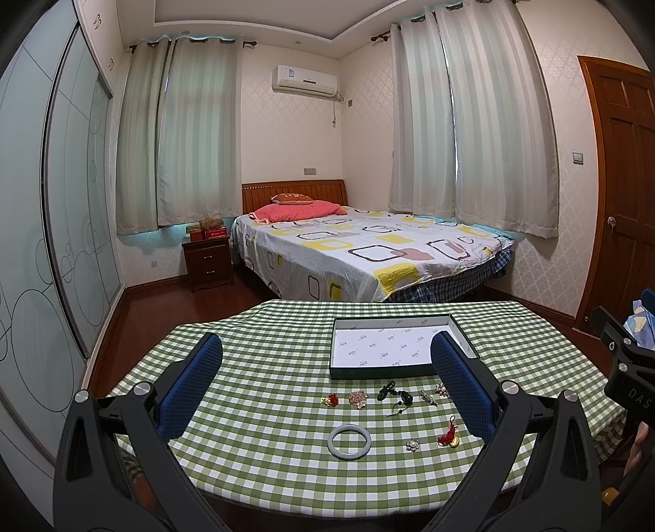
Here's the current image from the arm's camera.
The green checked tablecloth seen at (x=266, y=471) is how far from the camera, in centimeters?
The range from the camera to the green checked tablecloth seen at (x=266, y=471) is 27.2 cm.

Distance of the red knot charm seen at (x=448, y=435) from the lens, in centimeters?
The estimated depth of the red knot charm seen at (x=448, y=435) from the camera is 30.8 cm.

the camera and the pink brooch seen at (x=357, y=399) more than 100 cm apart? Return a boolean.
false

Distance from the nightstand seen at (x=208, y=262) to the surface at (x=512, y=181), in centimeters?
The estimated distance from the nightstand seen at (x=208, y=262) to the surface at (x=512, y=181) is 265.1 cm.

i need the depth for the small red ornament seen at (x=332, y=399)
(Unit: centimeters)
Relative to the camera, the small red ornament seen at (x=332, y=399) sits at a depth of 41.6 cm.

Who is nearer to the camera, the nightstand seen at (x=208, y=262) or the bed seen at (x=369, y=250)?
Between the nightstand seen at (x=208, y=262) and the bed seen at (x=369, y=250), the one more in the foreground is the bed.

